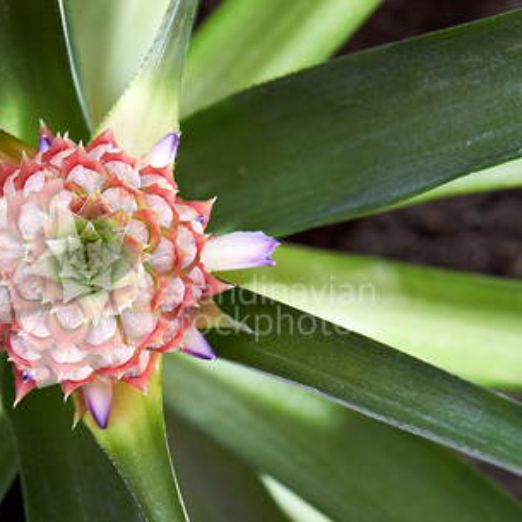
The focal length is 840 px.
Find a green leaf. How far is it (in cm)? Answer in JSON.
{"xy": [349, 462], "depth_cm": 26.3}
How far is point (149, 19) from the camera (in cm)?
29.4
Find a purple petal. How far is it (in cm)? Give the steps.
Location: (238, 250)
Endpoints: (201, 255), (278, 243)
Apparent span = √((278 − 201)² + (255 − 243)²) = 78 px
Actual span ≈ 1.8 cm
Distance from the camera = focal length × actual span ÷ apparent span = 840 × 1.8 ÷ 78 = 19.4 cm
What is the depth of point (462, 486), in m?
0.26
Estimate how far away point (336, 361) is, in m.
0.18
